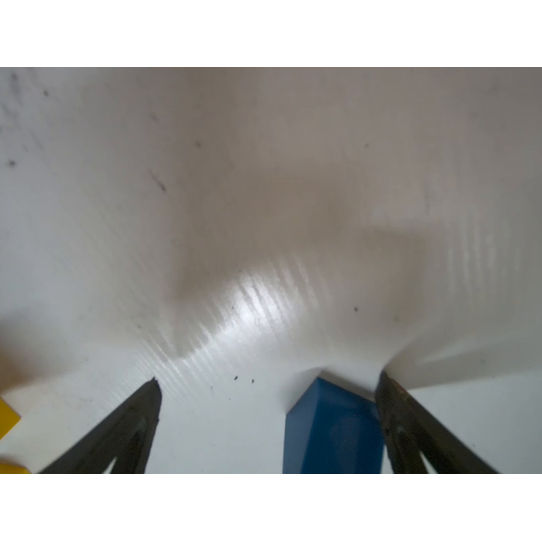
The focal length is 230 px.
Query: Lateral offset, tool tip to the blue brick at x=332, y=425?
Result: 1.1 inches right.
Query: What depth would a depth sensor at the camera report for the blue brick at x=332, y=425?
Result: 3.6 inches.
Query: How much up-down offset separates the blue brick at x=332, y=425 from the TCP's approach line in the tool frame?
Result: 0.2 inches down.
